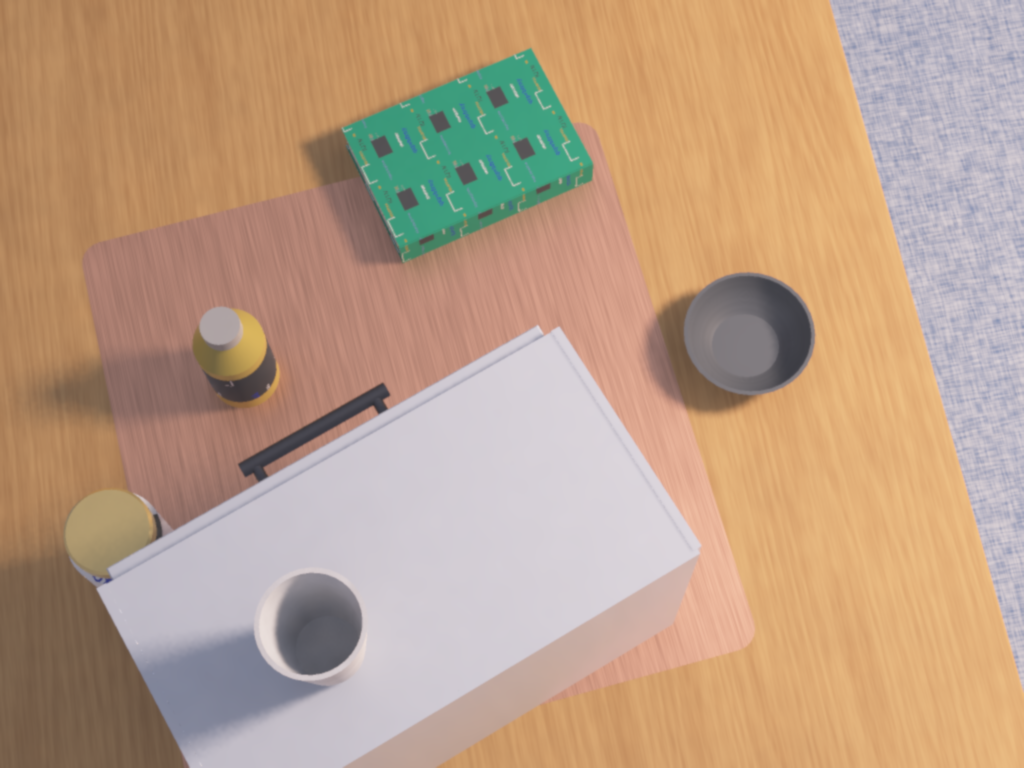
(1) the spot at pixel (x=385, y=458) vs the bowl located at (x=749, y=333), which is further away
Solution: The bowl located at (x=749, y=333).
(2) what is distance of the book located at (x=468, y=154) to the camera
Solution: 5 ft.
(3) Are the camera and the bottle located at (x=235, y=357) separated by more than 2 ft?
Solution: Yes.
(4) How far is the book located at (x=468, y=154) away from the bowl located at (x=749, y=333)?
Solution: 1 ft.
